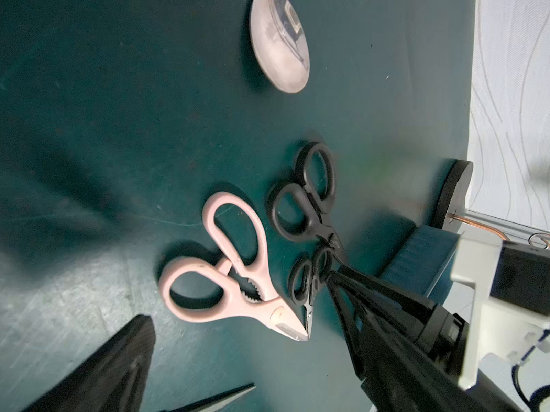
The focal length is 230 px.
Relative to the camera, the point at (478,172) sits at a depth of 607 millimeters.
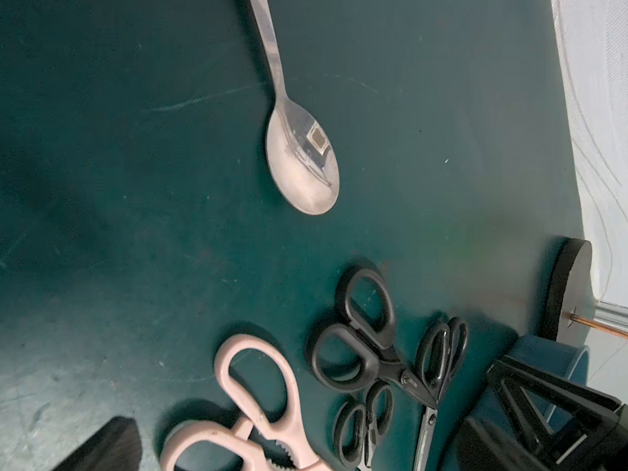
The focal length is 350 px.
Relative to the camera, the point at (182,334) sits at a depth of 148 millimeters.
